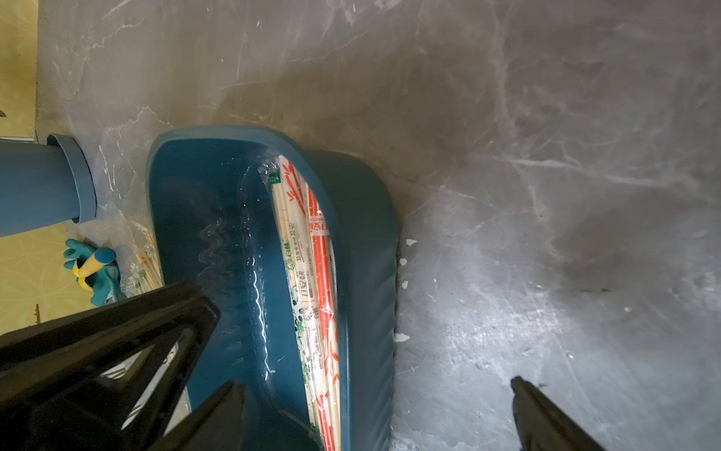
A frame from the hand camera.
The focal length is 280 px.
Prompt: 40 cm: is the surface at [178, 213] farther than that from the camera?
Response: nope

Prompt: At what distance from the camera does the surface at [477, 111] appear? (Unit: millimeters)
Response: 128 mm

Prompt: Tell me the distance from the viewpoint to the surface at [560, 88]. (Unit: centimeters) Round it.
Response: 11 cm

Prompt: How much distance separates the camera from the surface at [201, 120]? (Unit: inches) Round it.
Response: 10 in

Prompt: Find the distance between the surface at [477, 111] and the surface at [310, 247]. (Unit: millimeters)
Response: 118 mm

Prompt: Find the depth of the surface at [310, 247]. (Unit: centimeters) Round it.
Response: 18 cm

